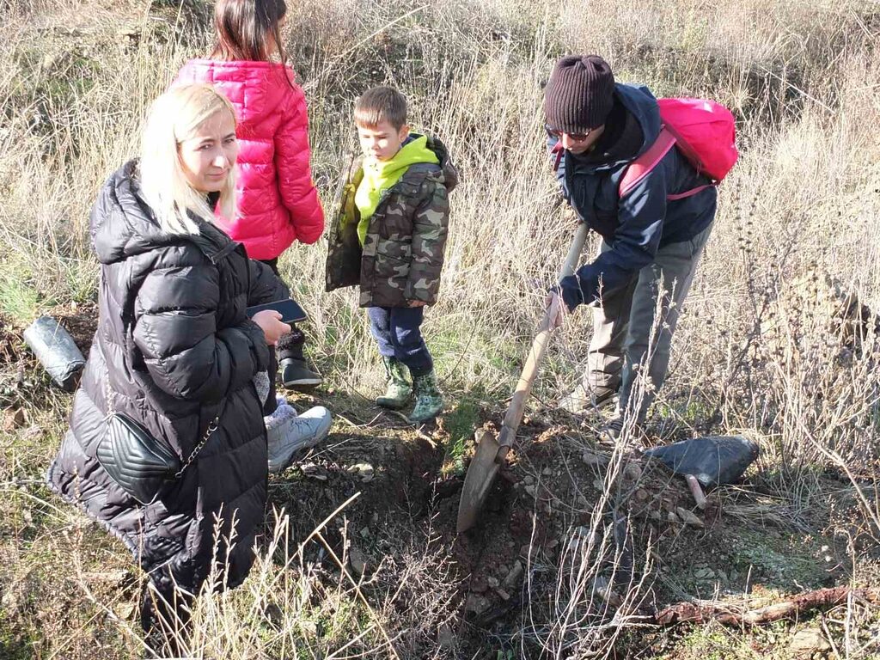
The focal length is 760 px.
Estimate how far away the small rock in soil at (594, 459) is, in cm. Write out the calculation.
Edge pixels: (581, 457), (608, 462)
Real size ≈ 11.4 cm
Size in the image = √((608 − 581)² + (462 − 457)²) = 27 px
Distance = focal length × real size / size in the image = 760 × 11.4 / 27 = 320.9 cm
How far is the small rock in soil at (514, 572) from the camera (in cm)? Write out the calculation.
Edge pixels: (520, 561), (506, 588)
Real size ≈ 11.8 cm
Size in the image = √((520 − 506)² + (588 − 561)²) = 30 px
Distance = focal length × real size / size in the image = 760 × 11.8 / 30 = 298.9 cm
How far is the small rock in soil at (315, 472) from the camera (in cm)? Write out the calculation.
Edge pixels: (300, 467), (327, 479)
Real size ≈ 11.7 cm
Size in the image = √((327 − 300)² + (479 − 467)²) = 30 px
Distance = focal length × real size / size in the image = 760 × 11.7 / 30 = 296.4 cm
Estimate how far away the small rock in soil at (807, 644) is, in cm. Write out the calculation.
Edge pixels: (788, 645), (830, 645)
Real size ≈ 14.3 cm
Size in the image = 830 − 788 = 42 px
Distance = focal length × real size / size in the image = 760 × 14.3 / 42 = 258.8 cm
